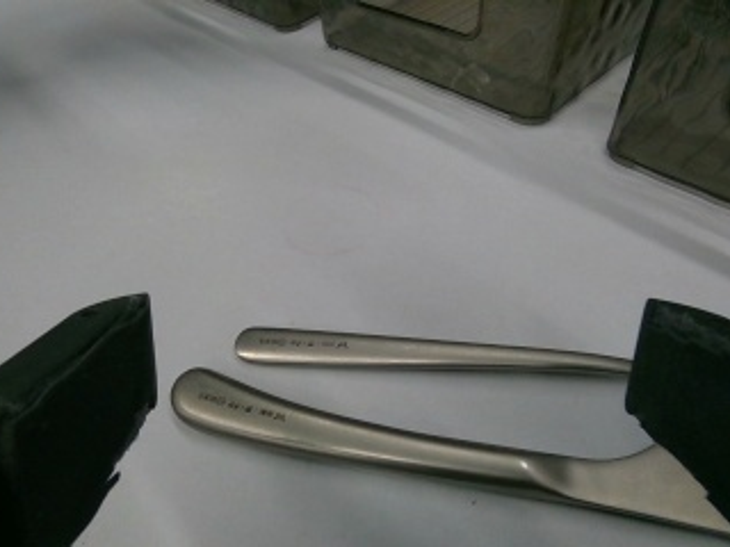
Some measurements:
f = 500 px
[request] what's the real distance point column 388, row 249 to the fork handle at column 425, row 352
[A] 11 mm
[B] 48 mm
[C] 23 mm
[D] 100 mm
[reply] [B] 48 mm
[request] What depth does the camera see the fork handle at column 425, row 352 at?
[A] 152 mm
[B] 74 mm
[reply] [A] 152 mm
[request] depth check: point column 60, row 124 beyond point column 521, row 194?
[A] No
[B] Yes
[reply] [B] Yes
[request] How far is point column 220, row 35 to point column 231, row 160?
[A] 143 mm
[B] 479 mm
[C] 262 mm
[reply] [A] 143 mm
[request] Point column 455, row 493 is how far from the camera?
[A] 203 mm
[B] 320 mm
[C] 506 mm
[D] 128 mm
[reply] [D] 128 mm
[request] Straight-line distance, point column 455, row 493 to point column 521, row 194?
[A] 666 mm
[B] 118 mm
[C] 210 mm
[D] 374 mm
[reply] [B] 118 mm
[request] Estimate how far from the lens point column 388, row 249 is.
[A] 87 mm
[B] 272 mm
[C] 127 mm
[D] 186 mm
[reply] [D] 186 mm
